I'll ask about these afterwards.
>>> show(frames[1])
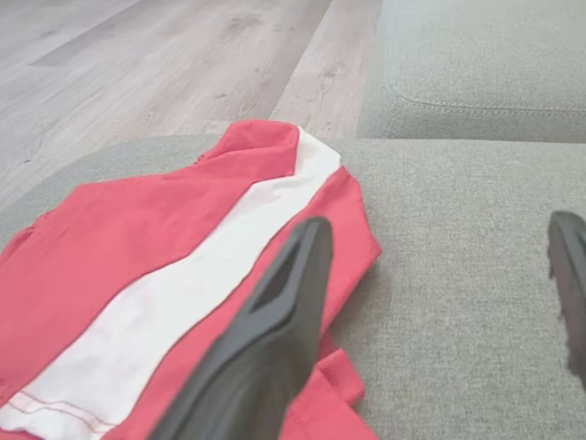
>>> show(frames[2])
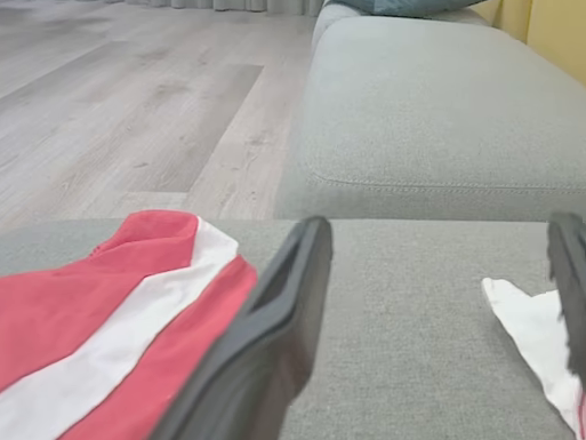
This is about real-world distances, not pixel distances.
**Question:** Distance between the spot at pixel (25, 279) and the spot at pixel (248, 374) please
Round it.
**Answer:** About 31 centimetres, straight-line.

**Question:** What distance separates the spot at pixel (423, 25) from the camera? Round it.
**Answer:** Approximately 141 centimetres.

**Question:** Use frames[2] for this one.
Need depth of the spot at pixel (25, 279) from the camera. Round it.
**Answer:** About 36 centimetres from the camera.

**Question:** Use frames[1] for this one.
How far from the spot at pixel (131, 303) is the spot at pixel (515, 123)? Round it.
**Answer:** Around 45 centimetres.

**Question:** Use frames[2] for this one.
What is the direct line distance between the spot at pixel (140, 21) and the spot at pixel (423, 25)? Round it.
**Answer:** Roughly 221 centimetres.

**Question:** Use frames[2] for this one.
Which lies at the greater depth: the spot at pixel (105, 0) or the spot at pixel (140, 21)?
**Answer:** The spot at pixel (105, 0) is the more distant one.

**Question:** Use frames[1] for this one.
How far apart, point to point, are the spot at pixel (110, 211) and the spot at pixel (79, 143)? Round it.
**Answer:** Roughly 105 centimetres in a straight line.

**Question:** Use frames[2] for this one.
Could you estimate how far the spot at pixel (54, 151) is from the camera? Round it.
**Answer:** I'd estimate 159 centimetres.

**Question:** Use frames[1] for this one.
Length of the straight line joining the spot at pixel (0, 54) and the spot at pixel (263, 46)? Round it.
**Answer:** My estimate is 74 centimetres.

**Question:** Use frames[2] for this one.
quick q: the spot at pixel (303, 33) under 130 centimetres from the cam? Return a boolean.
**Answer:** False

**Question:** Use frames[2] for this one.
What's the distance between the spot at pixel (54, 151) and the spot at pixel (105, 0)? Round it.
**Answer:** approx 252 centimetres

